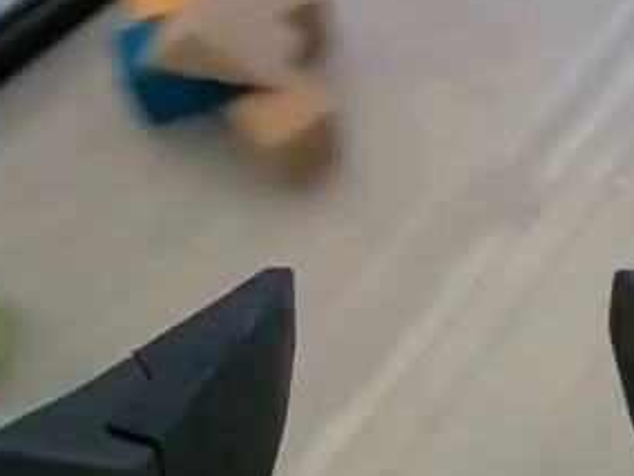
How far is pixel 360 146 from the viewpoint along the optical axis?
0.298 meters

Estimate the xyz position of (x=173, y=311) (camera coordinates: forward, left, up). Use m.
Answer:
(0.277, 0.053, -0.027)

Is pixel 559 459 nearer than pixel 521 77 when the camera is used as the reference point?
Yes

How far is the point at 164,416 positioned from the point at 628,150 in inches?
10.28

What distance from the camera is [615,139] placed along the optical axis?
0.930 feet

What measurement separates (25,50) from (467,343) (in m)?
0.242

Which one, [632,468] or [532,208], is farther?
[532,208]

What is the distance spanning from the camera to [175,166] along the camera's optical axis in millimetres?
306

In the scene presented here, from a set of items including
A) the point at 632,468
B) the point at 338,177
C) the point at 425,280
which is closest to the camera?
the point at 632,468

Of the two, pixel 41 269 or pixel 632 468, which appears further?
pixel 41 269

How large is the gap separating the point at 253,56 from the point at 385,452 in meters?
0.149

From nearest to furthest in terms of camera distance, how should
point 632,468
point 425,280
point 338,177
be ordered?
point 632,468 < point 425,280 < point 338,177

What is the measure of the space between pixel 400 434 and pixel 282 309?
0.163 m

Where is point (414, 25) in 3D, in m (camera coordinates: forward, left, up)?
(0.324, -0.045, 0.098)

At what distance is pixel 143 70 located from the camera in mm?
289

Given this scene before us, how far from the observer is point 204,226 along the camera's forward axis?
29.2 centimetres

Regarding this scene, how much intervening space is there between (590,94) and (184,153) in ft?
0.570

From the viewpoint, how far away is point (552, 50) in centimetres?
30.7

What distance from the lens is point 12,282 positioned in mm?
293

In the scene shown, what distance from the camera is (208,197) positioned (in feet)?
0.975

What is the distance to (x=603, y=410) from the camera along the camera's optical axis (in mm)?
239

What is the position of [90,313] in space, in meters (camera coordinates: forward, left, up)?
(0.282, 0.085, -0.028)
